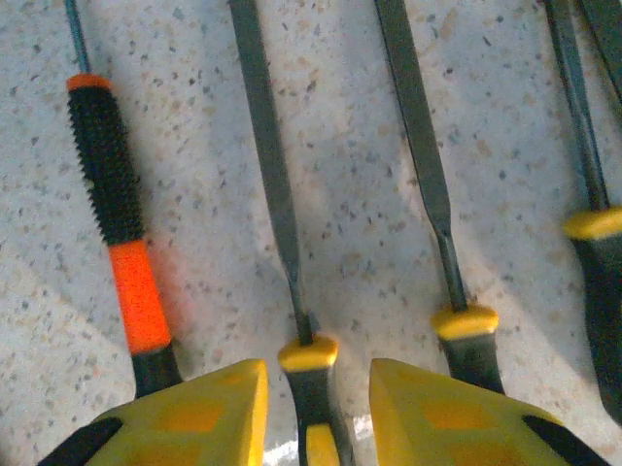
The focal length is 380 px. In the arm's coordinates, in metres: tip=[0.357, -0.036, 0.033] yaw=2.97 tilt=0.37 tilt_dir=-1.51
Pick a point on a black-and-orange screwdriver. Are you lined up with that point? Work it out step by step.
Black-and-orange screwdriver: at (111, 179)
Spot straight below the gripper: (321, 356)
Gap right in the image ≈ -0.057 m
Gap up in the image ≈ 0.049 m
Image right, in the arm's axes = (cos(yaw), sin(yaw)) = (cos(2.97), sin(2.97)) = (-0.985, 0.171)
Image up, in the arm's axes = (-sin(yaw), cos(yaw)) = (-0.171, -0.985)
Move = gap right × image right + gap up × image up = -0.057 × (-0.985, 0.171) + 0.049 × (-0.171, -0.985) = (0.048, -0.058) m
Target = tip + move = (0.357, -0.036) + (0.048, -0.058) = (0.405, -0.094) m
Length of the move = √(0.048² + (-0.058)²) = 0.075 m
Lined up (within 0.02 m)? 0.075 ≥ 0.02, so no
